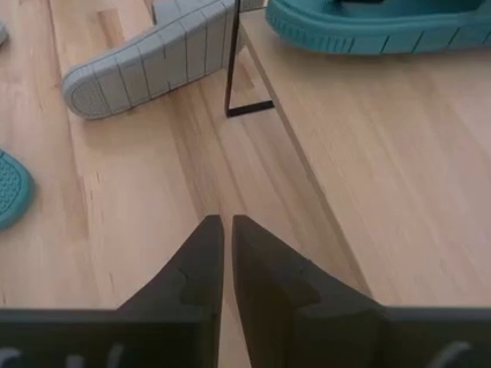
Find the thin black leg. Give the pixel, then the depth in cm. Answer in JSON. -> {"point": [235, 46], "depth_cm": 35.2}
